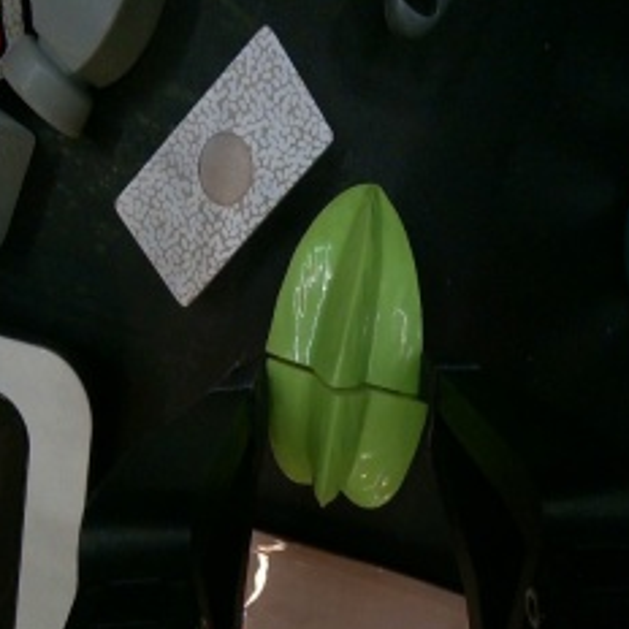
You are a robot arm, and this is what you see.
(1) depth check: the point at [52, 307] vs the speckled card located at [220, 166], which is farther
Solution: the point at [52, 307]
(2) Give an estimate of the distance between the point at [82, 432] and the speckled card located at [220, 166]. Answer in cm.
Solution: approx. 8.5 cm
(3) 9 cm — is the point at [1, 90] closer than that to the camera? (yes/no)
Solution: no
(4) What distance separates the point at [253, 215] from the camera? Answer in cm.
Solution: approx. 15.3 cm
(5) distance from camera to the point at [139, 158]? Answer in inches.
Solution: approx. 6.7 in
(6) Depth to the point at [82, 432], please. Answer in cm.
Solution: approx. 15.0 cm
